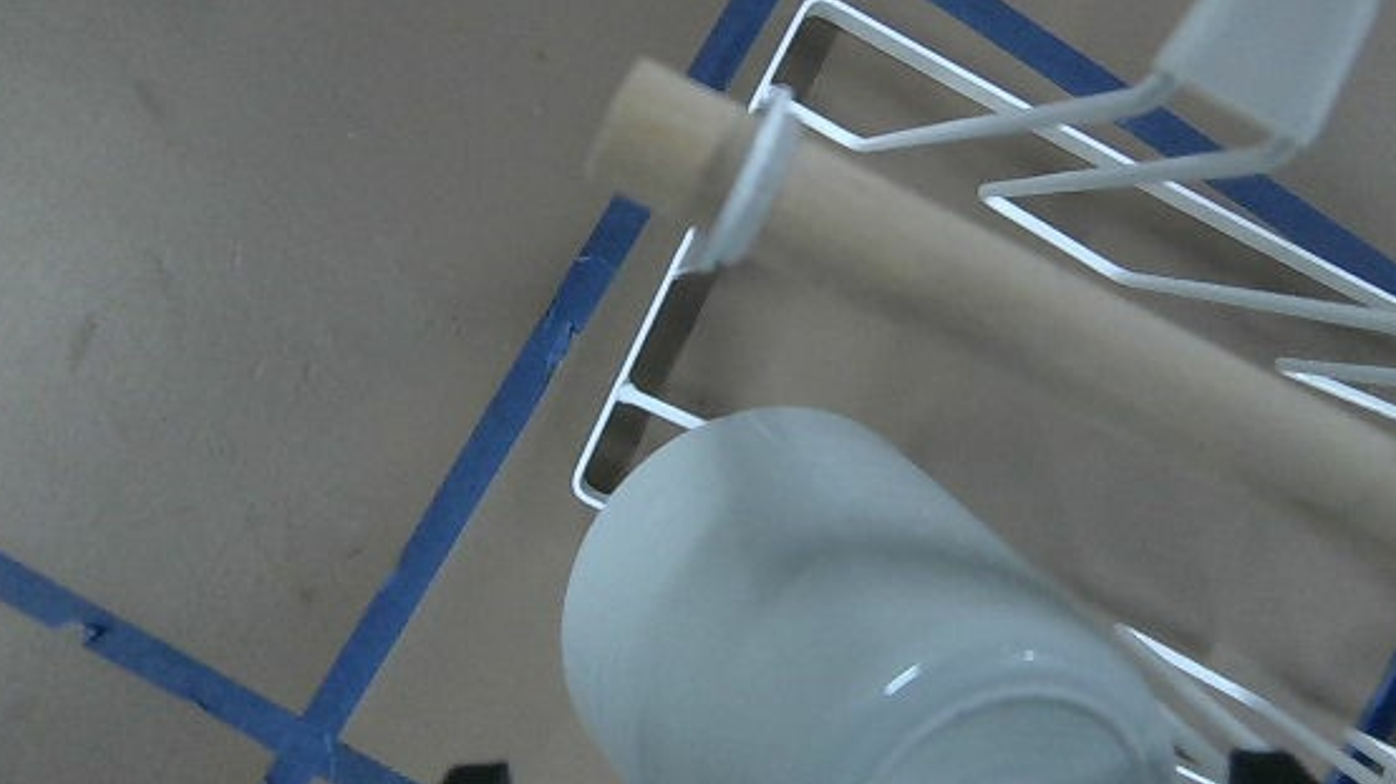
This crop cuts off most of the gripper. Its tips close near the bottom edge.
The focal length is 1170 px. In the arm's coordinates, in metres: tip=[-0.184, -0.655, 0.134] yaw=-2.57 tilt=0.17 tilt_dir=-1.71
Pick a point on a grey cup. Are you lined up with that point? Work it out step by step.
Grey cup: at (873, 714)
Where the gripper would land: (862, 782)
Gap right in the image ~ -0.003 m
Gap up in the image ~ 0.017 m
Image right, in the arm's axes = (cos(yaw), sin(yaw)) = (cos(-2.57), sin(-2.57)) = (-0.841, -0.541)
Image up, in the arm's axes = (-sin(yaw), cos(yaw)) = (0.541, -0.841)
Move = gap right * image right + gap up * image up = -0.003 * (-0.841, -0.541) + 0.017 * (0.541, -0.841) = (0.012, -0.013) m
Goal = tip + move = (-0.184, -0.655) + (0.012, -0.013) = (-0.172, -0.668) m
Distance to move = sqrt(0.012**2 + (-0.013)**2) = 0.018 m
Lined up (within 0.02 m)? 0.018 < 0.02, so yes
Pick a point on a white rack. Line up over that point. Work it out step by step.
White rack: at (1273, 6)
Where the gripper would land: (862, 782)
Gap right in the image ~ 0.043 m
Gap up in the image ~ 0.096 m
Image right, in the arm's axes = (cos(yaw), sin(yaw)) = (cos(-2.57), sin(-2.57)) = (-0.841, -0.541)
Image up, in the arm's axes = (-sin(yaw), cos(yaw)) = (0.541, -0.841)
Move = gap right * image right + gap up * image up = 0.043 * (-0.841, -0.541) + 0.096 * (0.541, -0.841) = (0.016, -0.104) m
Goal = tip + move = (-0.184, -0.655) + (0.016, -0.104) = (-0.168, -0.759) m
Distance to move = sqrt(0.016**2 + (-0.104)**2) = 0.105 m
Lined up before moving (within 0.02 m)? 0.105 >= 0.02, so no
